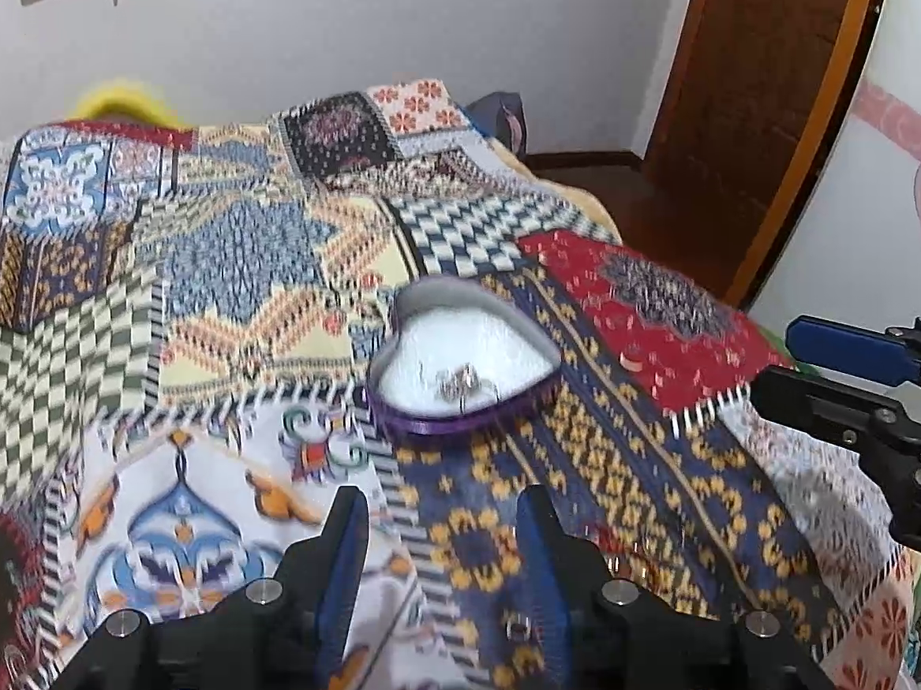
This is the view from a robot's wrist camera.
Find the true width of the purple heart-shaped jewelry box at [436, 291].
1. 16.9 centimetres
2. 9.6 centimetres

2

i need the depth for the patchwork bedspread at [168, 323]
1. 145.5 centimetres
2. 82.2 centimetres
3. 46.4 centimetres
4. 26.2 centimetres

4

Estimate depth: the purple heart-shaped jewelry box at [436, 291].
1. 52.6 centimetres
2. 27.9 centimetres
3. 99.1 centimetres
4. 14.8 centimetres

2

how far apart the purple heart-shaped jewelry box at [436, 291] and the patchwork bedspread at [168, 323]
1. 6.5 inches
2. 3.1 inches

1

